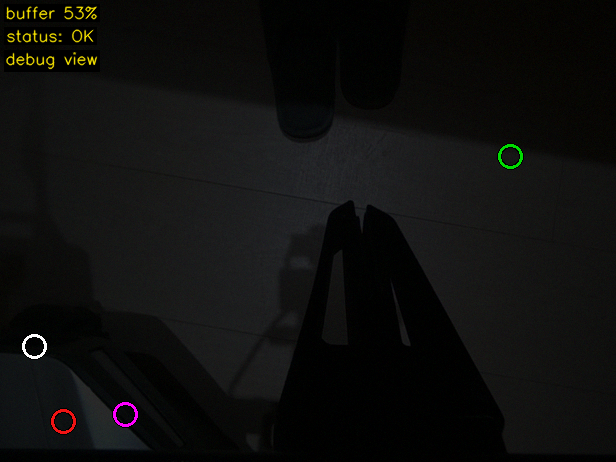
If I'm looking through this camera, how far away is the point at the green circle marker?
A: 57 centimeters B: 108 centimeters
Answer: A: 57 centimeters
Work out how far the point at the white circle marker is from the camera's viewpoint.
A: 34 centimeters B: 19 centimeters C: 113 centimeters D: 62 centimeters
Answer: A: 34 centimeters
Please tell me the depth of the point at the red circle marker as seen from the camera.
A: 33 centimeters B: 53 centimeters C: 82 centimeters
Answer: A: 33 centimeters
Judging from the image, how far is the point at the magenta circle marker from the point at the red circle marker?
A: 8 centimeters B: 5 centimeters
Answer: B: 5 centimeters
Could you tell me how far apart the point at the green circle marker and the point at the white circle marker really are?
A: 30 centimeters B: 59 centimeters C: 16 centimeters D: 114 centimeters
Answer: B: 59 centimeters
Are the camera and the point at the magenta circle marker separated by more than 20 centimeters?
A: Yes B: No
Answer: A: Yes
